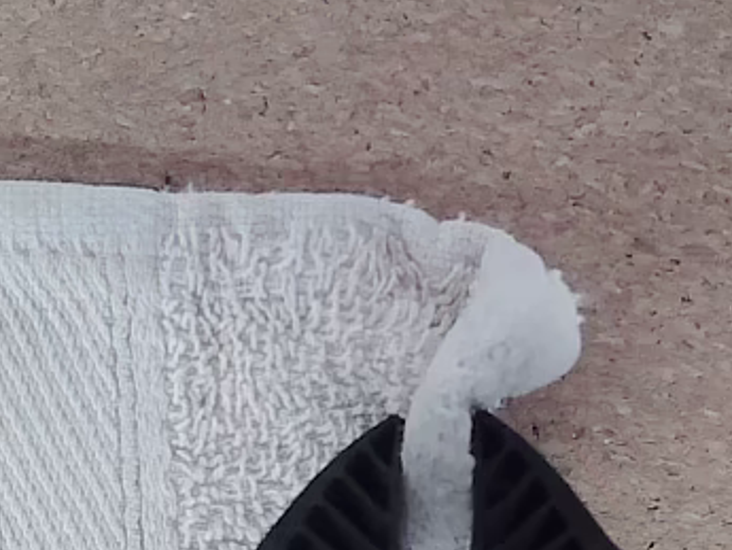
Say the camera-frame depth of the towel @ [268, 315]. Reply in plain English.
In camera coordinates, the towel @ [268, 315] has a depth of 12 cm.
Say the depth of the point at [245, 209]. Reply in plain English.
In camera coordinates, the point at [245, 209] has a depth of 13 cm.
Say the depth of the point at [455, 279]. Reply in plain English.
In camera coordinates, the point at [455, 279] has a depth of 12 cm.
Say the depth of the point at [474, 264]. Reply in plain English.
In camera coordinates, the point at [474, 264] has a depth of 12 cm.
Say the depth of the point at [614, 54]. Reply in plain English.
In camera coordinates, the point at [614, 54] has a depth of 12 cm.
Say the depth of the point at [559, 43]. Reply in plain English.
In camera coordinates, the point at [559, 43] has a depth of 12 cm.
